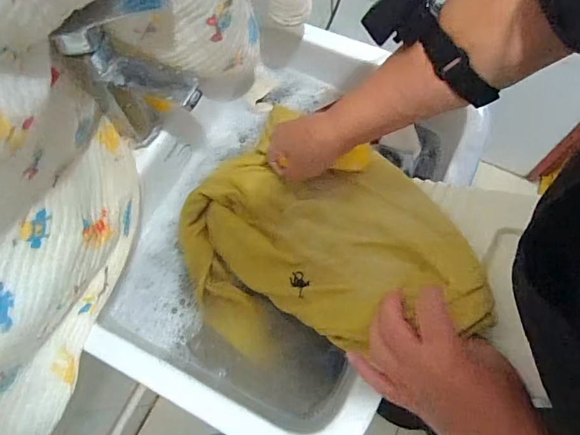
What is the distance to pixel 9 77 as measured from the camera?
0.322 metres

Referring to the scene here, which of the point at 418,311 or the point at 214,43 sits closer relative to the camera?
the point at 418,311

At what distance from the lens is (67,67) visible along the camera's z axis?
16.39 inches

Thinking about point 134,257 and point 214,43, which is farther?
point 134,257

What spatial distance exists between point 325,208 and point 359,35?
739 millimetres

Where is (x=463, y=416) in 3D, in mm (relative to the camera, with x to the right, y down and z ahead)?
(123, 141, 303)

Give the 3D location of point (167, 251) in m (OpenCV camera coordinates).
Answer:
(-0.162, 0.045, 0.567)

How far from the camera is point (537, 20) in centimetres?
31.5

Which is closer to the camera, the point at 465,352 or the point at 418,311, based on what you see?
the point at 465,352

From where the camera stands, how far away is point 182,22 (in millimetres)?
424

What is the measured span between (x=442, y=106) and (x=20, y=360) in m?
0.468

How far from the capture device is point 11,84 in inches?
12.77

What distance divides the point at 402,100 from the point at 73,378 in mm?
452

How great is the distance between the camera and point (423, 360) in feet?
1.075

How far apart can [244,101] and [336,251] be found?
29.3cm

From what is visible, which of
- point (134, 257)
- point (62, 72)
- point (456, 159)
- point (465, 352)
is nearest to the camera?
point (465, 352)

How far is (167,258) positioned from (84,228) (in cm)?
12.4

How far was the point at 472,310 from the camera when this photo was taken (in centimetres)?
33.9

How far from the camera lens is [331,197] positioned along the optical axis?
1.715ft

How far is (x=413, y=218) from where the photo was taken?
44.5 cm

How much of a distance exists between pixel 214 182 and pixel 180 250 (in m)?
0.103

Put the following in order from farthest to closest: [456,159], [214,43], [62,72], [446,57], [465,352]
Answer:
[456,159], [214,43], [62,72], [446,57], [465,352]

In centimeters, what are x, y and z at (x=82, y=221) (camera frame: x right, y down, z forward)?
(-22.8, 0.5, 47.2)
